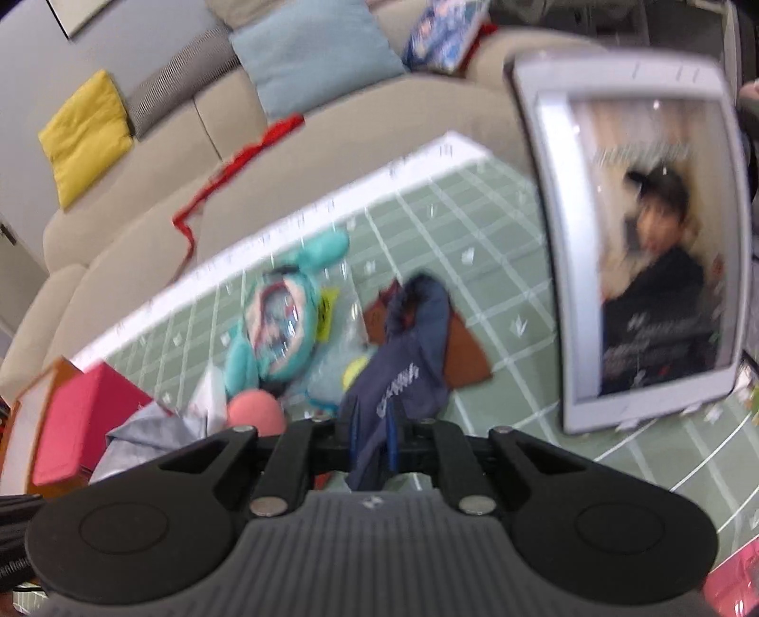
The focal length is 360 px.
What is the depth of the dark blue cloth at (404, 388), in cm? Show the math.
Physical size ≈ 6.2 cm
Opposite edges: (363, 369), (443, 407)
Size in the image = √((443 - 363)² + (407 - 369)²) = 89 px
Distance from the camera = focal length × physical size / size in the image = 360 × 6.2 / 89 = 25.1 cm
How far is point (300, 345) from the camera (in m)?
0.284
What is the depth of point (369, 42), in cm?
80.8
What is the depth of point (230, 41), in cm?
83.6
